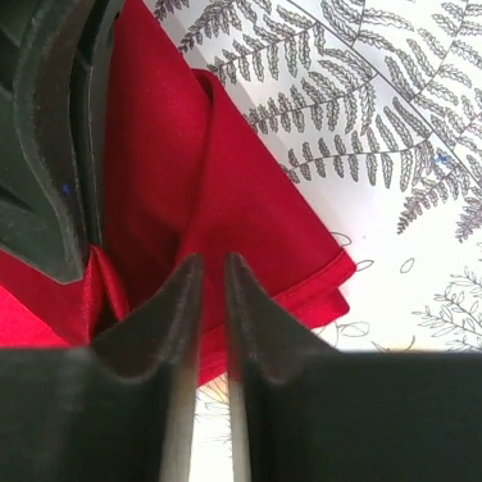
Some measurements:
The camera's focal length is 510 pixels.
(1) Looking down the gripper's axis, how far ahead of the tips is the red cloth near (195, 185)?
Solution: Roughly 3.1 cm.
